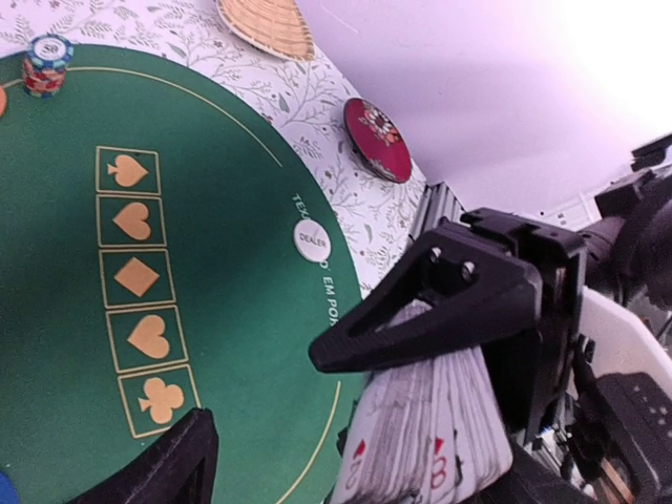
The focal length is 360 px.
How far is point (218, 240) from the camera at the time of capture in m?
0.298

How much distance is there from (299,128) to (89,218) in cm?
29.0

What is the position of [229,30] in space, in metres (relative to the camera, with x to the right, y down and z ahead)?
(-0.143, -0.297, 0.415)

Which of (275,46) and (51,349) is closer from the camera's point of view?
(51,349)

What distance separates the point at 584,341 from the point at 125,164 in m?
0.325

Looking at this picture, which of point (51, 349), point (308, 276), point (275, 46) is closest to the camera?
point (51, 349)

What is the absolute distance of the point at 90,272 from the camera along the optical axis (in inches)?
8.28

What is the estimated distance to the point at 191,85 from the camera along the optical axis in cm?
33.4

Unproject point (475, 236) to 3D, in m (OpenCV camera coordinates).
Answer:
(0.057, -0.004, 0.136)

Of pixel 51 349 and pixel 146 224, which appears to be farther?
pixel 146 224

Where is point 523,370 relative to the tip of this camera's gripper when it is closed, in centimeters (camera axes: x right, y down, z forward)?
(7.1, -0.6, 2.3)

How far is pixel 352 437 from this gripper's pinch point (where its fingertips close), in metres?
0.007

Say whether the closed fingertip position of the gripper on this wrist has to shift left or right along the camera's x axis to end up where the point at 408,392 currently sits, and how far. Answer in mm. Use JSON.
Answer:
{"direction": "right", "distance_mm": 22}

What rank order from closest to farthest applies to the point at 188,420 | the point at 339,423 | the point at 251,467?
the point at 188,420, the point at 251,467, the point at 339,423

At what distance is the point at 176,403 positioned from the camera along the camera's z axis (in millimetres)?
221

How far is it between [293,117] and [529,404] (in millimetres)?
417

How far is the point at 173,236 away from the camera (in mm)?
268

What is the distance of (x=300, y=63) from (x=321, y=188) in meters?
0.233

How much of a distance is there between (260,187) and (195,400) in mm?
213

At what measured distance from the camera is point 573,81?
487mm

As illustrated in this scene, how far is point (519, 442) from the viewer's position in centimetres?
12.4

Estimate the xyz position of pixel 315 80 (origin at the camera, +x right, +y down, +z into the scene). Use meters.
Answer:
(-0.028, -0.260, 0.516)

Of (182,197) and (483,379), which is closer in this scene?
(483,379)

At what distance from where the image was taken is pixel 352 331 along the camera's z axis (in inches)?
4.97

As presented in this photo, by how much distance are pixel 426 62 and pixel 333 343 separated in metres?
0.611

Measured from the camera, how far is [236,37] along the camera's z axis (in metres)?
0.422

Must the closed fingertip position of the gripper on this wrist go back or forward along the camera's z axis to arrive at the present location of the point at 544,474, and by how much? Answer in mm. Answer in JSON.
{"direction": "back", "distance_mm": 39}
